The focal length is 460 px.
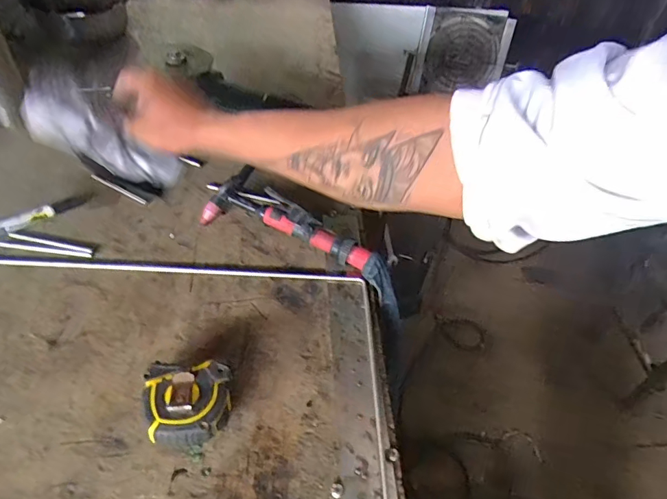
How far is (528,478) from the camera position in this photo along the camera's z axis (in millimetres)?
1134

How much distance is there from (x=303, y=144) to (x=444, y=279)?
1.134 metres

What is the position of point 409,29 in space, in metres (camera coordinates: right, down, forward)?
(0.246, -0.716, 1.498)

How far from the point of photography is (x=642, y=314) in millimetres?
1427

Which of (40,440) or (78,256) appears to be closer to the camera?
(40,440)

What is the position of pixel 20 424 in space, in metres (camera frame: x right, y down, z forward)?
(-0.262, 0.146, 0.385)

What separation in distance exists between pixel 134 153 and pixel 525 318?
1309 millimetres

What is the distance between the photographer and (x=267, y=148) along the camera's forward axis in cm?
38.5

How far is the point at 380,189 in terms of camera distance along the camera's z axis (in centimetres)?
33.9

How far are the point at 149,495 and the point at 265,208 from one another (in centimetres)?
31.4

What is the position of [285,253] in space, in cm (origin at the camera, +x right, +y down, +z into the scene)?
(-5.6, 0.5, 54.6)

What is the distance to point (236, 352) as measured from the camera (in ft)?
1.486

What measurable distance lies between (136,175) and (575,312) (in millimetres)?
1384

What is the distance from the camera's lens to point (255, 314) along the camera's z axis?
1.585ft

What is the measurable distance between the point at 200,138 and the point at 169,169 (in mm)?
161

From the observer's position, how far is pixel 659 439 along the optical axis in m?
1.240

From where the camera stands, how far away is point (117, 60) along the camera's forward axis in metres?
0.947

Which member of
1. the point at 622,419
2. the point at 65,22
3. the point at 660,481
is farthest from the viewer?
the point at 622,419

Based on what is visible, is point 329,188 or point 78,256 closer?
point 329,188

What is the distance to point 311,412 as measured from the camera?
1.370ft

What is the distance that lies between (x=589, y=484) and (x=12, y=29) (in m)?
1.565

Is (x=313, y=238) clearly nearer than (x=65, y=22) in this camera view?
Yes

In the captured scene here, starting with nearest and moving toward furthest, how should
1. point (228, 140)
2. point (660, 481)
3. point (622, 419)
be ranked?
point (228, 140), point (660, 481), point (622, 419)
